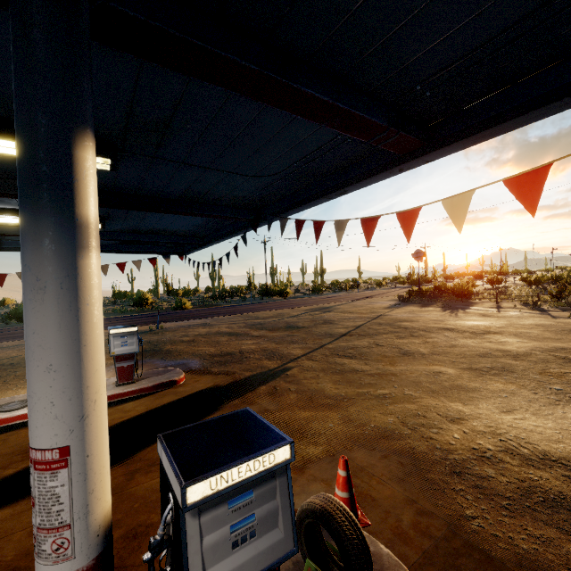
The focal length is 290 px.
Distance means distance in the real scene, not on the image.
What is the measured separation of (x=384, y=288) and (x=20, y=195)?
5119 centimetres

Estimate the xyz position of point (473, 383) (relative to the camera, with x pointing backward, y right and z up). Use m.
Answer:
(-7.17, 4.72, -2.45)

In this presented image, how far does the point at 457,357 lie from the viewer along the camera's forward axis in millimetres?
9305

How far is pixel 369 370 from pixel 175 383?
5598mm

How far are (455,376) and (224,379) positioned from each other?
6.38 meters

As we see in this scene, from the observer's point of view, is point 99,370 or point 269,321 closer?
point 99,370

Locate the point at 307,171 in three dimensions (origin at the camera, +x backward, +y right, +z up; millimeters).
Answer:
(-4074, 312, 1623)

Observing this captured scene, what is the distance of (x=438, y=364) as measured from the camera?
28.7ft

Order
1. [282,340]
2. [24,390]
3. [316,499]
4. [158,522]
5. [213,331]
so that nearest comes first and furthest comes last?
[316,499] → [158,522] → [24,390] → [282,340] → [213,331]

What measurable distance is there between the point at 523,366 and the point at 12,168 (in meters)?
11.7

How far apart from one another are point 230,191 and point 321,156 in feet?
6.03

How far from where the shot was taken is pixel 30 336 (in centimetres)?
114

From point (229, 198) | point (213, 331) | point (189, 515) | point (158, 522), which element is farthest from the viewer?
point (213, 331)

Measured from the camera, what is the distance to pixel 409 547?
9.49ft

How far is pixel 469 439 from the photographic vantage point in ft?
15.6

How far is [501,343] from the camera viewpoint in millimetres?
10445

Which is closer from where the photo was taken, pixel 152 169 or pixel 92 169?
pixel 92 169

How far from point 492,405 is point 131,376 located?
8.66 meters

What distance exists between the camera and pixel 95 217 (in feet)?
4.24

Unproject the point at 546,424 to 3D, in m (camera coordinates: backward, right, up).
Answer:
(-5.11, 4.67, -2.48)

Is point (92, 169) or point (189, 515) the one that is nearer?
point (92, 169)

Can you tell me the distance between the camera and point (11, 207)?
516cm

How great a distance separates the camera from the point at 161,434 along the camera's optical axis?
6.32ft
